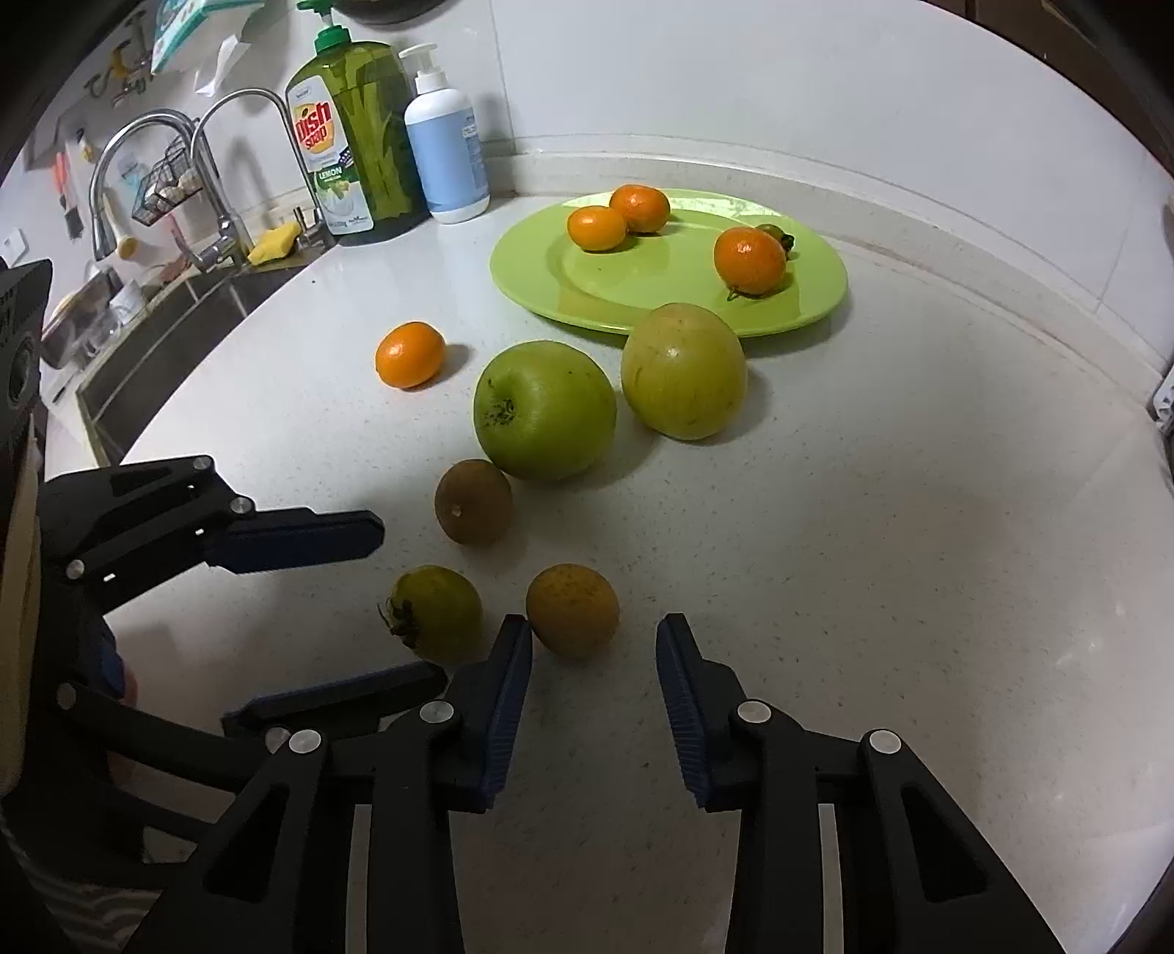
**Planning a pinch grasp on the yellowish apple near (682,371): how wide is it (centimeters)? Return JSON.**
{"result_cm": 4.7}

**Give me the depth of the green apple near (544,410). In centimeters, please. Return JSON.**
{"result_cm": 13.7}

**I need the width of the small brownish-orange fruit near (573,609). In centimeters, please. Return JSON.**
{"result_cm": 2.8}

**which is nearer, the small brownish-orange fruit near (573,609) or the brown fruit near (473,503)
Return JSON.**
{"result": "small brownish-orange fruit"}

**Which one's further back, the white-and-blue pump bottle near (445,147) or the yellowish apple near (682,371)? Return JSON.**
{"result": "white-and-blue pump bottle"}

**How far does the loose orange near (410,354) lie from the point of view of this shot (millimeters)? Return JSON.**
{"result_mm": 193}

